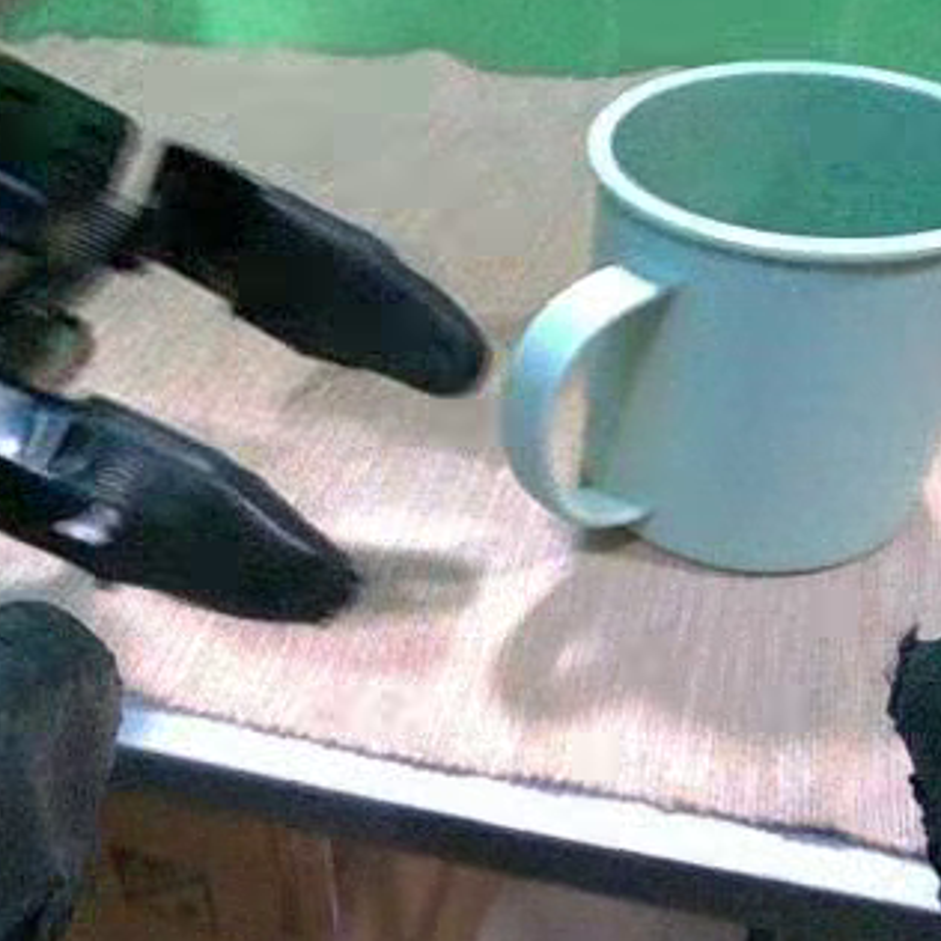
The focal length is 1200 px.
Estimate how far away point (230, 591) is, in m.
0.184
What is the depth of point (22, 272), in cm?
19.3
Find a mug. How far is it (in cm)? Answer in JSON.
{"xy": [817, 305], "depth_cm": 21.3}
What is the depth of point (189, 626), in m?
0.261
